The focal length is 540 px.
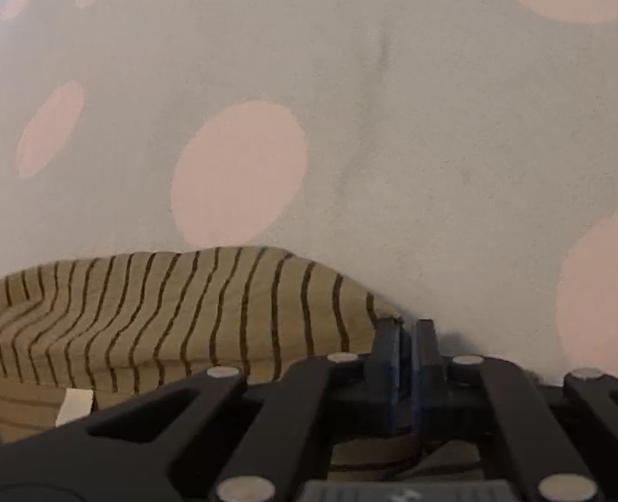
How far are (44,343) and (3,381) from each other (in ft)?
0.14

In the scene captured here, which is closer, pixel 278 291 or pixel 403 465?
pixel 403 465

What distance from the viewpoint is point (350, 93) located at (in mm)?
204

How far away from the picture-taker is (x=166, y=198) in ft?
0.77

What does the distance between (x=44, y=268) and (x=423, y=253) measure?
156 millimetres

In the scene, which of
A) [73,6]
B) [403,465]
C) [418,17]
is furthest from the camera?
[73,6]

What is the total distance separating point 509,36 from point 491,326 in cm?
10.7

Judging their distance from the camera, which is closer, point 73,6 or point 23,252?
point 23,252

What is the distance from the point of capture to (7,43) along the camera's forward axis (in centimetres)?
40.2

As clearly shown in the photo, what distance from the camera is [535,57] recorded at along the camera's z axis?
17.3 centimetres

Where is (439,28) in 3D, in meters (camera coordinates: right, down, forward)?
(0.048, -0.086, 0.195)

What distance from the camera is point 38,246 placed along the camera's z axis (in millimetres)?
274

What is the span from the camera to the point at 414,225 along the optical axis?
175 mm

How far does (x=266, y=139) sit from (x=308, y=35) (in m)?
0.05

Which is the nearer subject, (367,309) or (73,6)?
(367,309)

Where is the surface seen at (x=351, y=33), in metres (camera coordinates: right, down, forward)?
(0.015, -0.090, 0.214)

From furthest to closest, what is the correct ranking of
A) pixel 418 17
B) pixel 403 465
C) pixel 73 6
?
pixel 73 6
pixel 418 17
pixel 403 465

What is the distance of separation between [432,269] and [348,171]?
4.9 cm

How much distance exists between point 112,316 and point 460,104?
145 millimetres

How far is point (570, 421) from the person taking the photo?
78mm

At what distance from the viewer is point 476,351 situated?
15.4cm

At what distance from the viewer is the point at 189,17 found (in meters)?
0.27

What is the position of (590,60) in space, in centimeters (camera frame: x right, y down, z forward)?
(9.5, -6.6, 16.2)
